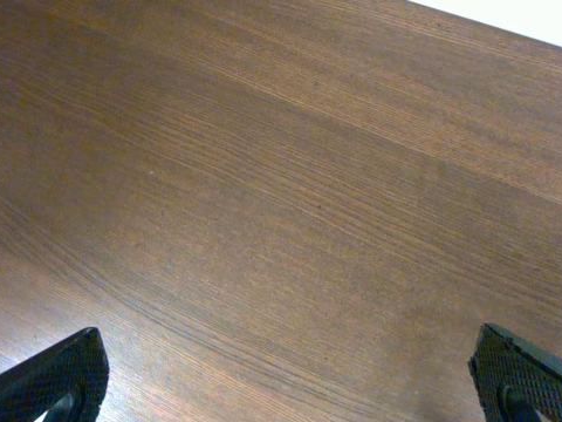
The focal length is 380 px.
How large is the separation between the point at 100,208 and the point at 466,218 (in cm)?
38.8

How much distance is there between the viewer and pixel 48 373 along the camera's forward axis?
0.246ft

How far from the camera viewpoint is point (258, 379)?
0.38 meters

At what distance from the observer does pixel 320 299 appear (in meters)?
0.38

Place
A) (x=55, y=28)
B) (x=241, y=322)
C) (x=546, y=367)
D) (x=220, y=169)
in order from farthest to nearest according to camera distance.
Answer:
(x=55, y=28) → (x=220, y=169) → (x=241, y=322) → (x=546, y=367)

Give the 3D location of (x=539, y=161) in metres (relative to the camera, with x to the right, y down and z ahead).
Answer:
(0.250, -0.048, 0.357)

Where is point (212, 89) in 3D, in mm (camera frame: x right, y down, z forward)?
(-76, -135, 426)

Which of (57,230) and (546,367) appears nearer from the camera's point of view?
(546,367)

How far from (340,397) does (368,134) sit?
0.26 m

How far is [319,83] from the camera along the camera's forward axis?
0.41m

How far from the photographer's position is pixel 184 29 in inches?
17.41

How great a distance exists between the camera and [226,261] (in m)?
0.40

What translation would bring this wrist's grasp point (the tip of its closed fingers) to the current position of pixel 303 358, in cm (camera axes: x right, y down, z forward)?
(2.0, 11.0, 27.6)

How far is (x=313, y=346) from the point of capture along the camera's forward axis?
0.37m

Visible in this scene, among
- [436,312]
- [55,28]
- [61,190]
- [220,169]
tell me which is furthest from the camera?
[55,28]

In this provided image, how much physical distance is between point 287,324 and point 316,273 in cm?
5.8

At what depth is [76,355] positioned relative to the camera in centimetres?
8.4

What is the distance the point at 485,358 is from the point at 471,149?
328mm

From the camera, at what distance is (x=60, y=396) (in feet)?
0.26

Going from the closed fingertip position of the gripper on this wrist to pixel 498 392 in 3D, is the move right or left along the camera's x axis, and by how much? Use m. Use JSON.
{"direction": "right", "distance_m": 0.047}

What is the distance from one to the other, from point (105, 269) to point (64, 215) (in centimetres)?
8.1

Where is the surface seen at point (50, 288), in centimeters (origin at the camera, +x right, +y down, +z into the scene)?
(-25.5, 8.7, 42.9)

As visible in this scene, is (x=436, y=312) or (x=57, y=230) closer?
(x=436, y=312)

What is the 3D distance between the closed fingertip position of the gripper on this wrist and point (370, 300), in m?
0.29

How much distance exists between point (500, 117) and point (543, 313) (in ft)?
0.63

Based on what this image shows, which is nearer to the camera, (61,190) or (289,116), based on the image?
(289,116)

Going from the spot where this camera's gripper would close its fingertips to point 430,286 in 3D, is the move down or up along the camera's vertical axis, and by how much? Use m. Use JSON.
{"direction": "down", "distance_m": 0.038}
